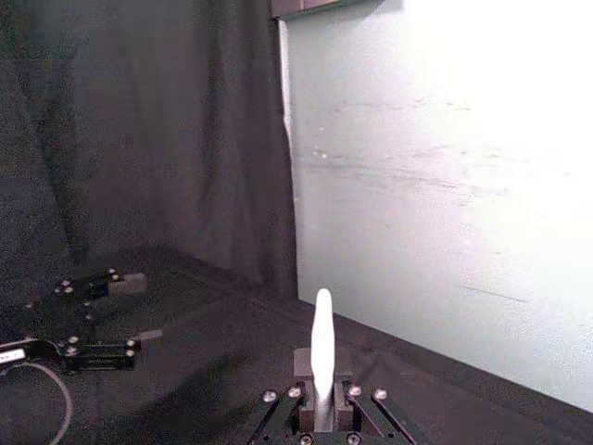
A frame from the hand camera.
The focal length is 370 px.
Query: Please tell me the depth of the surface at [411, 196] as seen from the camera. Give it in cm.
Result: 72.6 centimetres
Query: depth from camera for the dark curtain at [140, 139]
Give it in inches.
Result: 29.6 inches
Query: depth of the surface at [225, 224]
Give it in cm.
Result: 89.6 centimetres
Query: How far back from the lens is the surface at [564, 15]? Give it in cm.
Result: 51.4 centimetres
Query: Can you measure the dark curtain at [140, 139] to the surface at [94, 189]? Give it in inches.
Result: 5.3 inches
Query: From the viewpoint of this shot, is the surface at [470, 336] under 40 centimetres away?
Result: No
